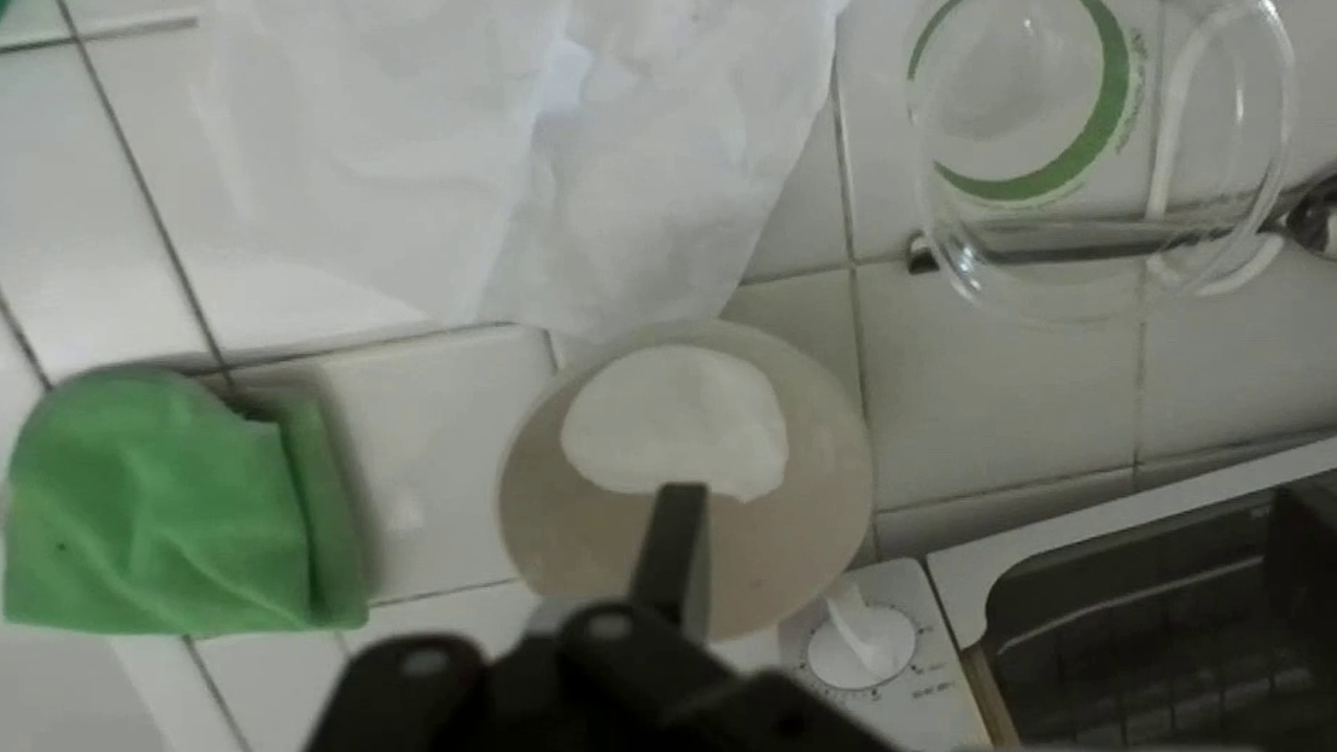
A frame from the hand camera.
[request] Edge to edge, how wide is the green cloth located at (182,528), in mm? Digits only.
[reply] 115
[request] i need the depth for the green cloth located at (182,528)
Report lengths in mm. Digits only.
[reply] 363
